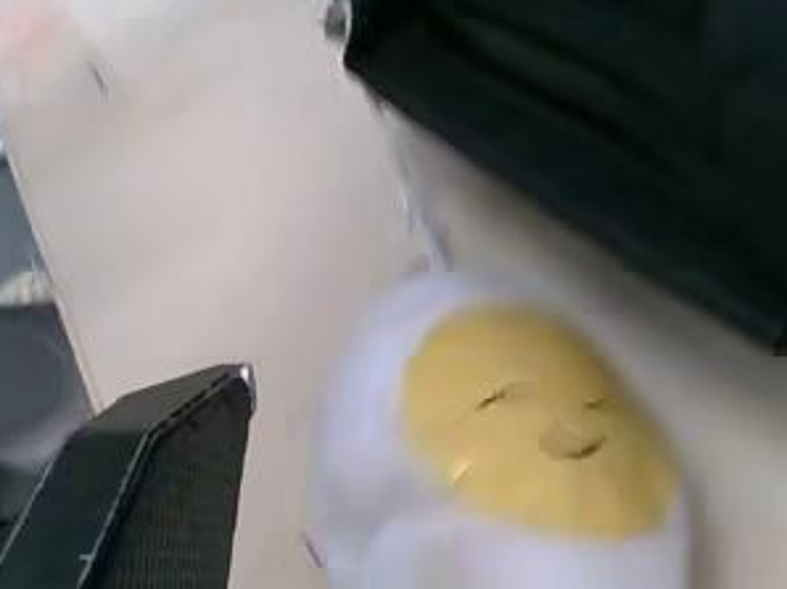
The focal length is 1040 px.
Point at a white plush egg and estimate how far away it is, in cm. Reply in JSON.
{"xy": [497, 487], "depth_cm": 13.9}
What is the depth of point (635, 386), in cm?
18.2
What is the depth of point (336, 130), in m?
0.233
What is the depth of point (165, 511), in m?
0.077
